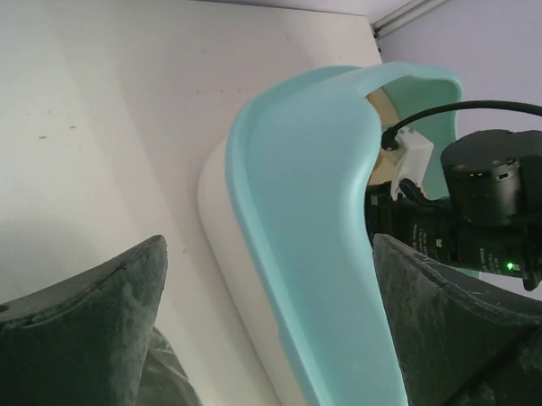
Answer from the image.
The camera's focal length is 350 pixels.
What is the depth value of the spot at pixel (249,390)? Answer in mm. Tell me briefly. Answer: That's 331 mm.
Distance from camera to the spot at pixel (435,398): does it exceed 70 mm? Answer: Yes
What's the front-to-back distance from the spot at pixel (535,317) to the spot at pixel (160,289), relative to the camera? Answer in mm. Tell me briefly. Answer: The spot at pixel (160,289) is 80 mm farther back.
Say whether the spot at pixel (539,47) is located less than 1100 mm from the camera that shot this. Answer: Yes
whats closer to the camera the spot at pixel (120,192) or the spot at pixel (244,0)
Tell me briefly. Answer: Looks like the spot at pixel (120,192).
